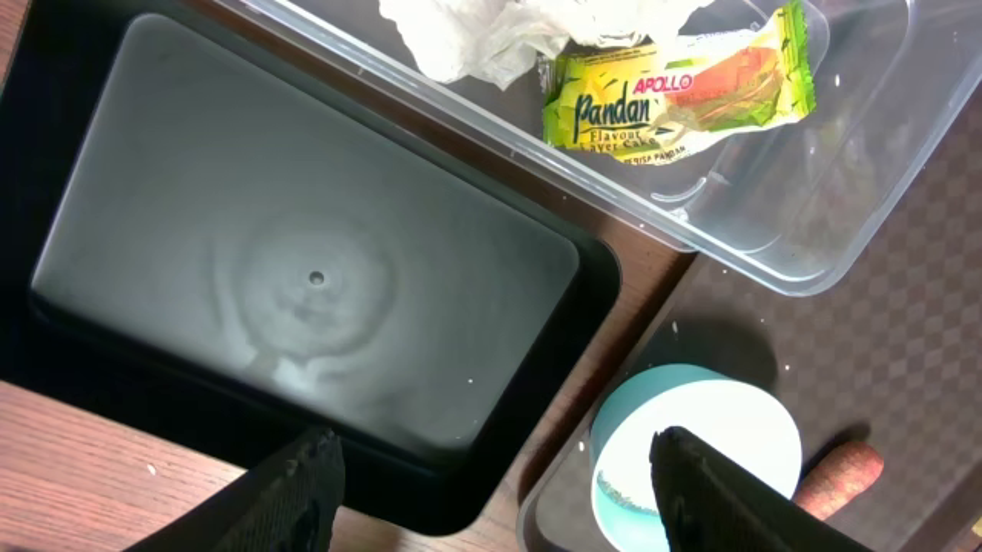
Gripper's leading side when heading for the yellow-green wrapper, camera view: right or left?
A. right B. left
A.
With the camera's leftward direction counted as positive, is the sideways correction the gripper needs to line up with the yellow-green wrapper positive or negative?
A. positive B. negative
B.
